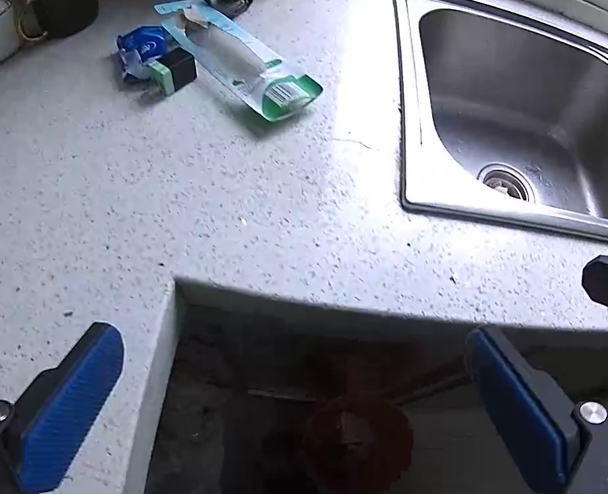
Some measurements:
<question>For this image, determine the depth of the blue wrapper at x=138, y=45.
[a] 646 mm
[b] 354 mm</question>
<answer>[b]</answer>
<question>Is distance camera to the red bin at x=361, y=444 smaller than 1000 mm?
[a] Yes
[b] No</question>
<answer>[a]</answer>
<question>Let me know the depth of pixel x=516, y=130.
[a] 954 mm
[b] 401 mm
[c] 618 mm</question>
<answer>[c]</answer>
<question>Straight-line distance, the blue wrapper at x=138, y=45 to the steel sink at x=549, y=121?
[a] 396 mm
[b] 668 mm</question>
<answer>[b]</answer>
<question>Okay, pixel x=184, y=76 versus the speckled countertop at x=87, y=213: which one's closer to the camera?
[a] pixel x=184, y=76
[b] the speckled countertop at x=87, y=213</question>
<answer>[b]</answer>
<question>Depth estimate for the small dark box at x=174, y=73, please.
[a] 735 mm
[b] 337 mm
[c] 1086 mm
[d] 498 mm</question>
<answer>[b]</answer>
<question>Along the viewing direction, how far away is pixel x=26, y=435?
[a] 62 mm
[b] 110 mm</question>
<answer>[a]</answer>
<question>how far is it the speckled countertop at x=87, y=213 to the small dark box at x=174, y=73
[a] 59 mm
[b] 155 mm
[c] 96 mm</question>
<answer>[b]</answer>
